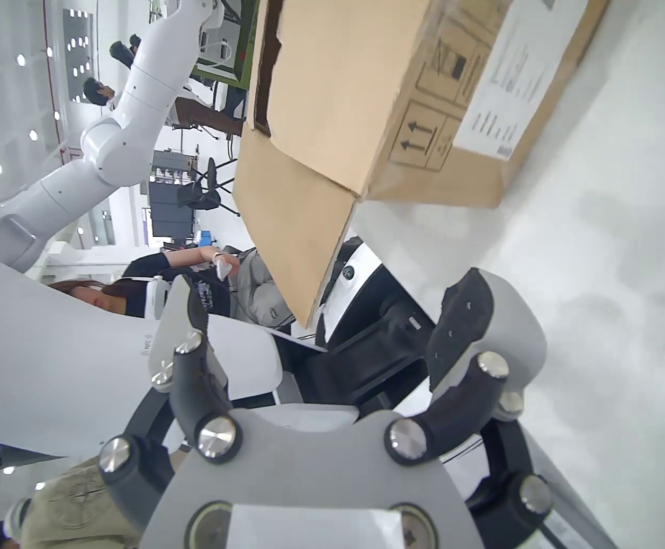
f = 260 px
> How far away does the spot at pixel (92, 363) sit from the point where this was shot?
32.2 cm
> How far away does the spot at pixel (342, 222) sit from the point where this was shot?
16.2 cm
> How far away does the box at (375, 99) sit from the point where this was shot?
12.7 cm
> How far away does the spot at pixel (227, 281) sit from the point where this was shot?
105.3 cm
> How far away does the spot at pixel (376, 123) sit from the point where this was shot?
13.0 cm
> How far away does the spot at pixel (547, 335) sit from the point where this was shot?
20.7 cm
